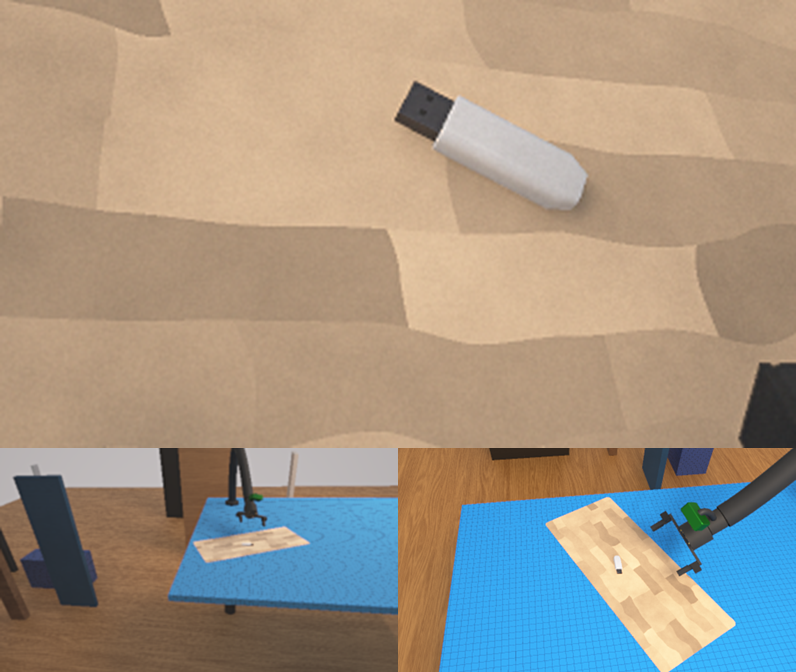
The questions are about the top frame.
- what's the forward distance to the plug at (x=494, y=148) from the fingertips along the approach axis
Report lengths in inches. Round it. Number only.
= 4
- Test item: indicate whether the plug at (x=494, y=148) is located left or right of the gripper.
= right
